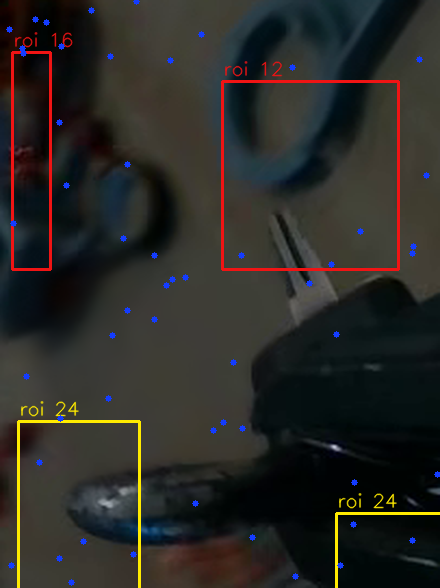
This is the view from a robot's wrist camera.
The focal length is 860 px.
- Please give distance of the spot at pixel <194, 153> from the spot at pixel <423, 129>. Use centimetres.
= 13
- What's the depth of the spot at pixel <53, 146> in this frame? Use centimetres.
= 51
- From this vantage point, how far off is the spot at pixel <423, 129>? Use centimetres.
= 28
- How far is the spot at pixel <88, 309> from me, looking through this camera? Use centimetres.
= 48
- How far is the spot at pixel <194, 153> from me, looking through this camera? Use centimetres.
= 39
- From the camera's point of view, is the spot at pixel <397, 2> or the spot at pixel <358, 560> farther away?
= spot at pixel <397, 2>
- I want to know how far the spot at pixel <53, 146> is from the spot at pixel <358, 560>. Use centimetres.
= 46
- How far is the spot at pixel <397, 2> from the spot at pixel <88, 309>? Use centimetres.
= 25
